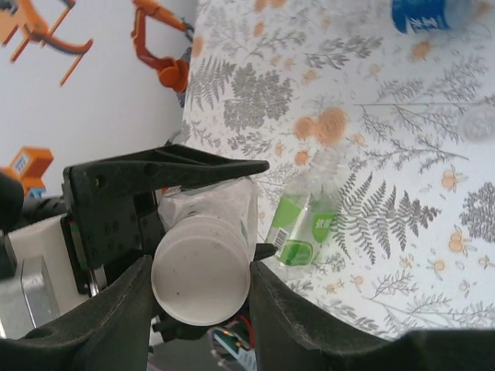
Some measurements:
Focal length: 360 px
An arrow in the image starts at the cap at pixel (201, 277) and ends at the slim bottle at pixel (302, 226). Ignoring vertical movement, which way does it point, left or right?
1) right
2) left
1
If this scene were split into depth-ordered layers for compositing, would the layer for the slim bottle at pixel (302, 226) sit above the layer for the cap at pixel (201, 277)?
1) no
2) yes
1
